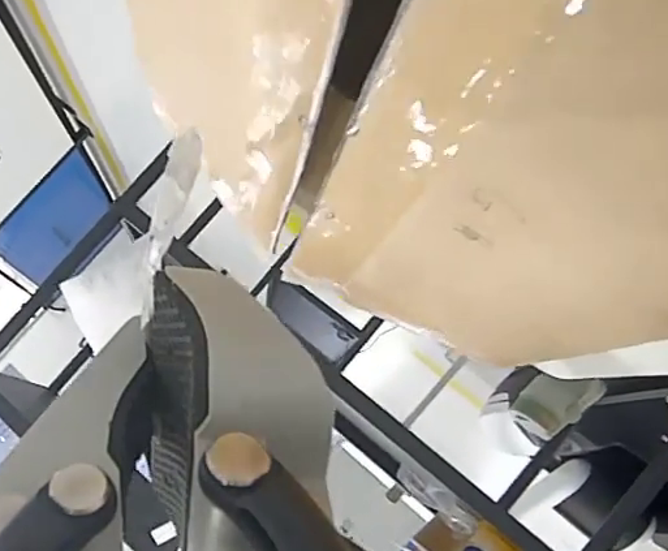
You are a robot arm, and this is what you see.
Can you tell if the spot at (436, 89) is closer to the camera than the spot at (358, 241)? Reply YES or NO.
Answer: YES
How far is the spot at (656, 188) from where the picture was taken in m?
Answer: 0.156 metres
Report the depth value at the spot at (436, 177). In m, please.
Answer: 0.209 metres
